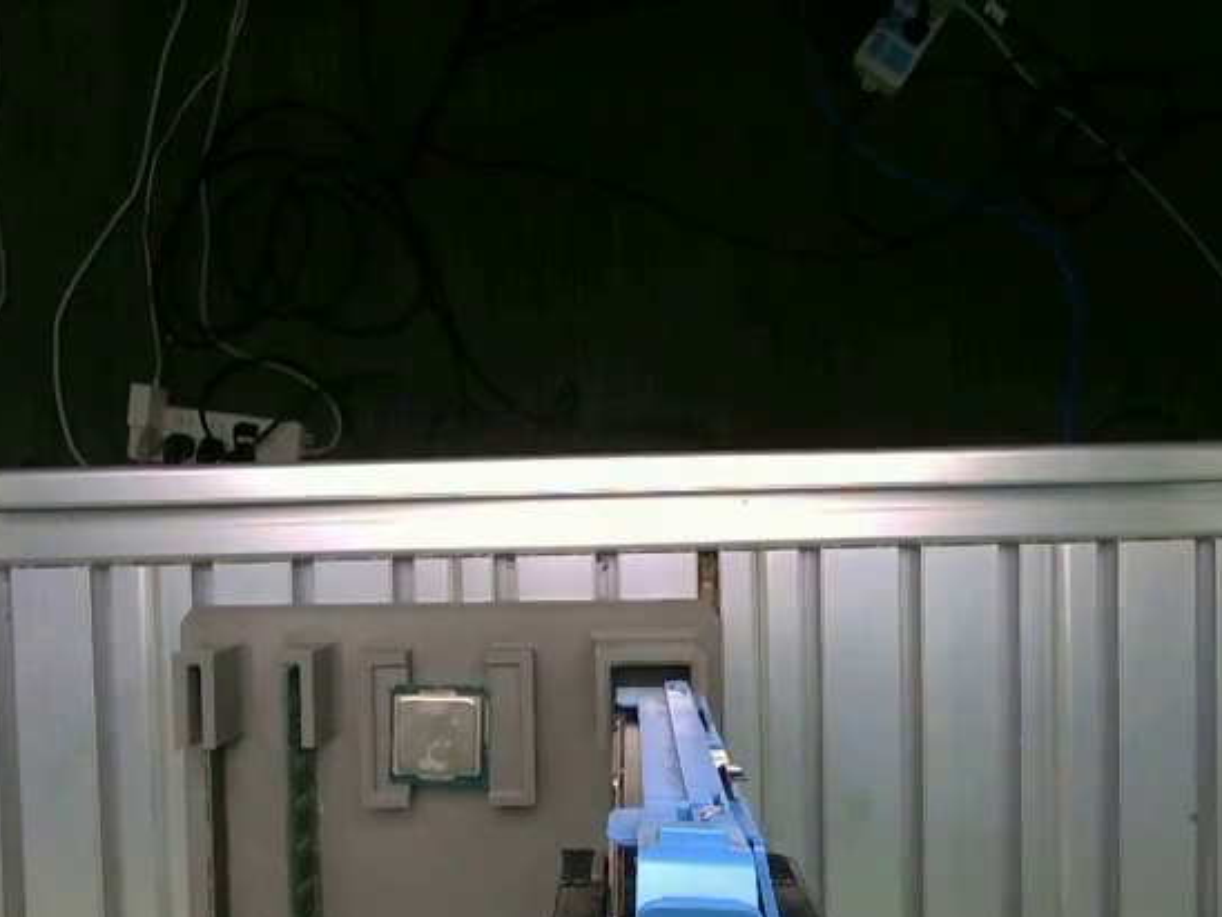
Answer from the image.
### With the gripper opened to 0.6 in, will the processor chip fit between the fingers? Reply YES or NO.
NO

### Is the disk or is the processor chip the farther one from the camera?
The processor chip

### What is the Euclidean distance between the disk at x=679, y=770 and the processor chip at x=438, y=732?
6.8 in

